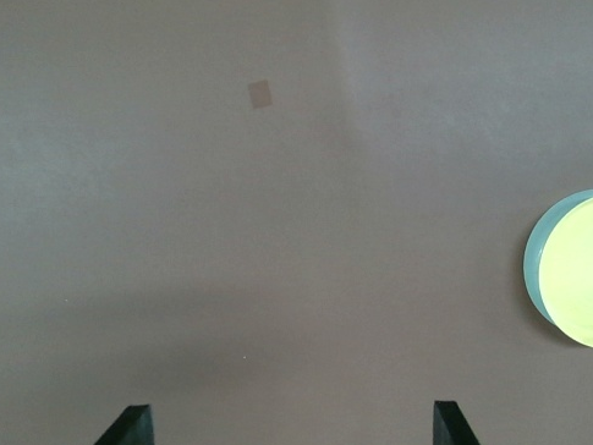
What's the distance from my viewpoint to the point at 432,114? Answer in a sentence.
The z-distance from the camera to the point at 432,114 is 0.552m.
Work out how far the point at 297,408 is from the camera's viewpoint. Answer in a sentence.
Relative to the camera, the point at 297,408 sits at a depth of 0.586m.
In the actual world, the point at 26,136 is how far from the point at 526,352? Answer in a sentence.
The distance separating the point at 26,136 and the point at 526,352 is roughly 0.661m.
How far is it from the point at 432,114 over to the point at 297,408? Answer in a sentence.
As the crow flies, the point at 432,114 to the point at 297,408 is 0.395m.
